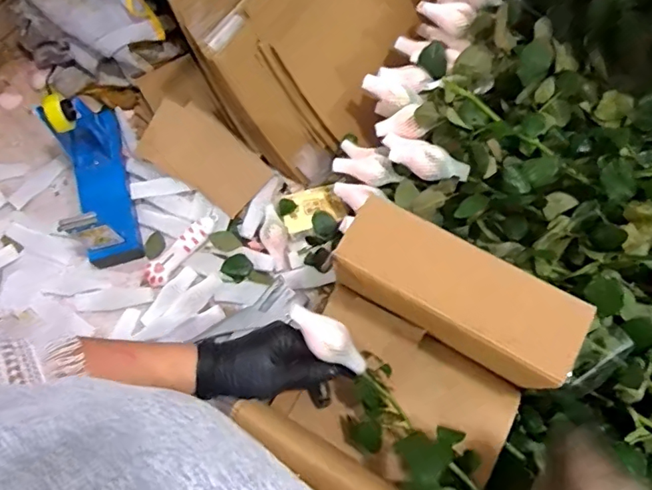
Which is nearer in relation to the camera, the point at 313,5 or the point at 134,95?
the point at 313,5

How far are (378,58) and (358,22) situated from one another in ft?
0.174

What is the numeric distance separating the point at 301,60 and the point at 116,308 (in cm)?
37.4

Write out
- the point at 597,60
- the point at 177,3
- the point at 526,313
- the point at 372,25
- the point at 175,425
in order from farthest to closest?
1. the point at 372,25
2. the point at 597,60
3. the point at 177,3
4. the point at 526,313
5. the point at 175,425

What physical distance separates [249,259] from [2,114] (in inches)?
16.43

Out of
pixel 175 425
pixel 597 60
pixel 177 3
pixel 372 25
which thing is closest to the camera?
pixel 175 425

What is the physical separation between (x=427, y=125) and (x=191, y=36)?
0.267 meters

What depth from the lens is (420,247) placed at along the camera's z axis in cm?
43.4

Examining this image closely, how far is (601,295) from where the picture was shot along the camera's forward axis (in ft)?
1.557

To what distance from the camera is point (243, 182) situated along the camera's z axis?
658 millimetres

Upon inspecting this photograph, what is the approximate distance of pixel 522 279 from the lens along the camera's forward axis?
16.48 inches

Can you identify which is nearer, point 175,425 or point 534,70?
point 175,425

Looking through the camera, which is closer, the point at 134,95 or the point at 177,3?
the point at 177,3

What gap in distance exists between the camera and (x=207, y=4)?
0.514 m

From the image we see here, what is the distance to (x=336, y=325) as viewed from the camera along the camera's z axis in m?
0.444

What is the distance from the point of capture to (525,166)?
52.4cm

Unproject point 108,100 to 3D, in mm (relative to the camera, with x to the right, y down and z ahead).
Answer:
(-306, -203, 713)

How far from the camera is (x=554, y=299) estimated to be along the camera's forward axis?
1.348ft

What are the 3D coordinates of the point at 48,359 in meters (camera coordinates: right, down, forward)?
(-0.217, 0.090, 0.397)

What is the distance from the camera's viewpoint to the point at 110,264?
638 mm

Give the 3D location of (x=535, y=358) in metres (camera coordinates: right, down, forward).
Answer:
(0.169, 0.091, 0.409)

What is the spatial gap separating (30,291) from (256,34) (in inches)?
16.37

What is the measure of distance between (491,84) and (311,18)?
8.69 inches
